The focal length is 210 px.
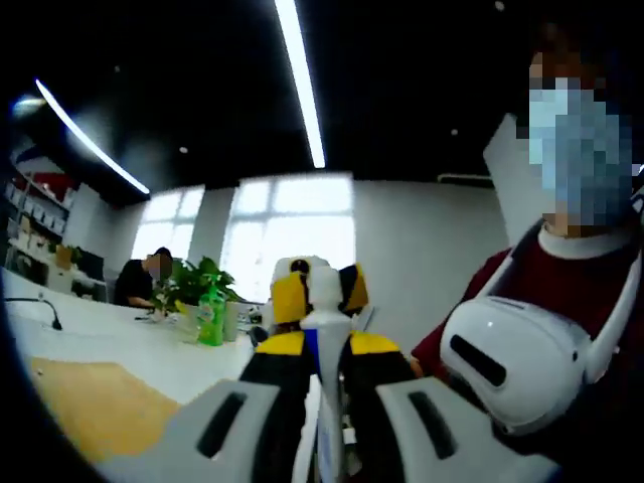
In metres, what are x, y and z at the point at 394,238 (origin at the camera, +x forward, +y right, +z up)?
(2.445, 0.800, 0.006)

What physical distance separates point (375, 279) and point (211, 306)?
192.6cm

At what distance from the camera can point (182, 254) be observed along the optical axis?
2661 mm

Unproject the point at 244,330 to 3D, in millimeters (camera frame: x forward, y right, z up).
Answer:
(1043, -475, -514)

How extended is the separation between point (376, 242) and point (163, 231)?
3.48 m

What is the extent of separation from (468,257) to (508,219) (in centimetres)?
74.6

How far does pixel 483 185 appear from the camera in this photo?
257.2 centimetres

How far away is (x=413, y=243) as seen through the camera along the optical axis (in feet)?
7.87

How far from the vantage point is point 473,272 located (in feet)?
7.12

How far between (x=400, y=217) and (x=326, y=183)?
1.10 meters

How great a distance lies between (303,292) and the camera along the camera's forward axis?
116mm

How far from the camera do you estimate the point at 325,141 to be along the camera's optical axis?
2562 millimetres

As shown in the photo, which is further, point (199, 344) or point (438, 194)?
point (438, 194)

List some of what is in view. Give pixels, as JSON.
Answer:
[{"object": "black cable", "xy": [56, 323]}, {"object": "seated person", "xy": [141, 277]}]

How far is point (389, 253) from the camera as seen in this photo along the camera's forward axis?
239.3 centimetres

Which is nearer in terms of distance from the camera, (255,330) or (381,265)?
(255,330)

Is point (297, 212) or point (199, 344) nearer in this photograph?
point (199, 344)

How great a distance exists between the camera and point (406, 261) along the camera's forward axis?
7.663 ft
